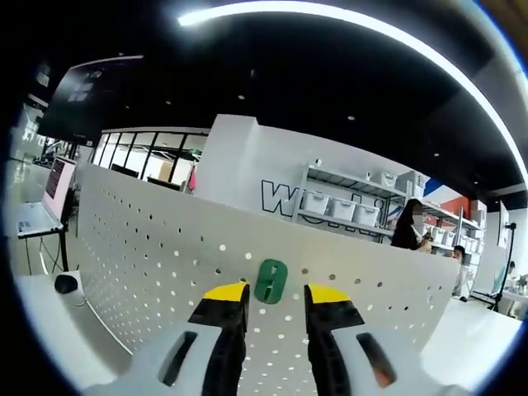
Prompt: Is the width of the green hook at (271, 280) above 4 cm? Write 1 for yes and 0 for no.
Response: 0

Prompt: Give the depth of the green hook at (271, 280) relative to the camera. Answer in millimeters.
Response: 143 mm

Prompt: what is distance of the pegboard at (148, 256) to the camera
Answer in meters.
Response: 0.164 m

